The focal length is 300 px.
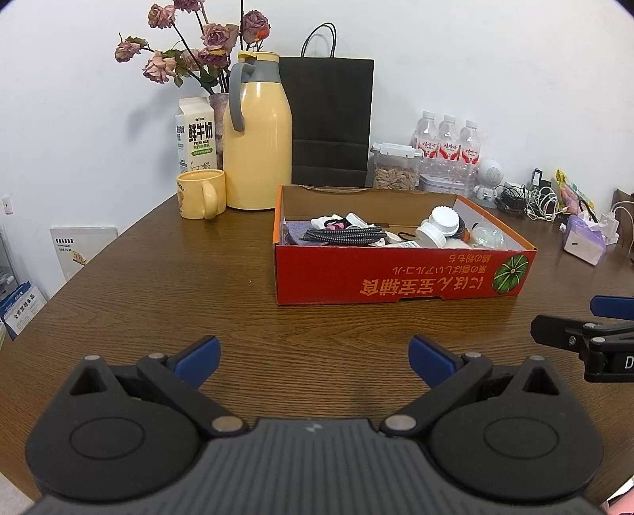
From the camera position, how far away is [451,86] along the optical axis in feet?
2.08

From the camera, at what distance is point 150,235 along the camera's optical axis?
1.497ft

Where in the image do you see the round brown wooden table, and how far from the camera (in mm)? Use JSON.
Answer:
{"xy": [158, 277], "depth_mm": 348}

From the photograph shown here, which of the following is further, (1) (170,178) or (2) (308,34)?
(1) (170,178)

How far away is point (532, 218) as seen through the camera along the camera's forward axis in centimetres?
68.3

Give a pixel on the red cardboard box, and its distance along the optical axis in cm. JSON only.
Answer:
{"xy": [396, 277], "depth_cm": 30.1}

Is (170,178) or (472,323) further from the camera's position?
(170,178)

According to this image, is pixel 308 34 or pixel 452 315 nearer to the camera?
pixel 452 315

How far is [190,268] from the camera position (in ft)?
1.22

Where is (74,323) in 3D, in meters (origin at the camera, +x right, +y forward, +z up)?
(-0.279, 0.255, -0.068)

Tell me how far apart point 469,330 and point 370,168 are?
50.0 cm

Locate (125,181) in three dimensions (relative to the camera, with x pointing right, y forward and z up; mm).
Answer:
(-617, 795, 271)

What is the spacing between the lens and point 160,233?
0.47 metres

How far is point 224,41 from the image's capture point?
0.44 m

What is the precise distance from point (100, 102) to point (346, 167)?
825mm

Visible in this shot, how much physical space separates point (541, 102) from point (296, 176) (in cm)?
80.2

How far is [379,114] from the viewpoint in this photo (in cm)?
69.3

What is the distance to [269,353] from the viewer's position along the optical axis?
25.2 centimetres

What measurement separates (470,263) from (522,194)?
59.7 centimetres
